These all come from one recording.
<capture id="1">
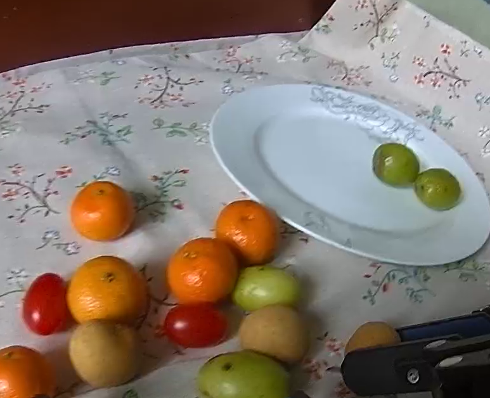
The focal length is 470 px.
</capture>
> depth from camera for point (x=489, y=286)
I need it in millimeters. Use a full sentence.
Point (x=489, y=286) lies at roughly 265 millimetres from the camera.
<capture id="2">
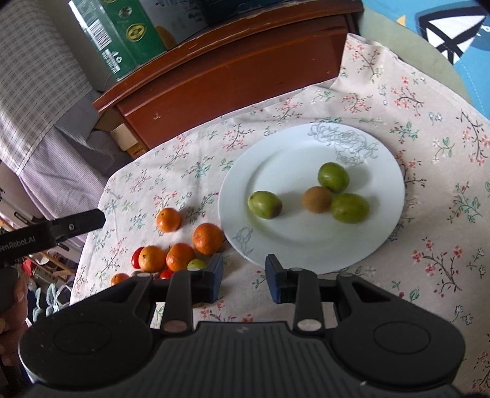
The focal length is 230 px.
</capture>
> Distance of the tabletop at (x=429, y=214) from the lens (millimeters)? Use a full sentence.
In this image, the depth of the tabletop at (x=429, y=214) is roughly 164 millimetres.
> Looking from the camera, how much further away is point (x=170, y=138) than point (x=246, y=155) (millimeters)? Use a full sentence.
Point (x=170, y=138) sits deeper in the scene than point (x=246, y=155), by 122 millimetres.
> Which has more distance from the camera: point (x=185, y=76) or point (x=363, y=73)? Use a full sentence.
Of point (x=363, y=73) and point (x=185, y=76), the one with the larger depth is point (x=185, y=76).
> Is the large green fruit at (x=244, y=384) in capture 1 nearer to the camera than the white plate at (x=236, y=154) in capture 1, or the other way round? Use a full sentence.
Of the two, the white plate at (x=236, y=154) in capture 1 and the large green fruit at (x=244, y=384) in capture 1, the one nearest the camera is the large green fruit.
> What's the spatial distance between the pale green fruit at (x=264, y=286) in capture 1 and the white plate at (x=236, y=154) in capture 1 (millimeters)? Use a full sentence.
The distance from the pale green fruit at (x=264, y=286) in capture 1 to the white plate at (x=236, y=154) in capture 1 is 111 millimetres.
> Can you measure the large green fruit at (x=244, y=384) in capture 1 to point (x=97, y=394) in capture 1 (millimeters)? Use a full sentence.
Taking depth into account, the large green fruit at (x=244, y=384) in capture 1 and point (x=97, y=394) in capture 1 are 59 millimetres apart.
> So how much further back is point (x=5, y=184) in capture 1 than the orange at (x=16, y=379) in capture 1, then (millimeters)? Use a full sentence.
From the camera, point (x=5, y=184) in capture 1 is more distant than the orange at (x=16, y=379) in capture 1 by 119 millimetres.
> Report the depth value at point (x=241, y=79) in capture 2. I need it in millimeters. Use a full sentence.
The distance between the lens and point (x=241, y=79) in capture 2 is 336 millimetres.
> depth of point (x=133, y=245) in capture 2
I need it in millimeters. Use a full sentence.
The depth of point (x=133, y=245) in capture 2 is 303 millimetres.
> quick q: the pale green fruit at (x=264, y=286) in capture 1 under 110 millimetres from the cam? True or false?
false
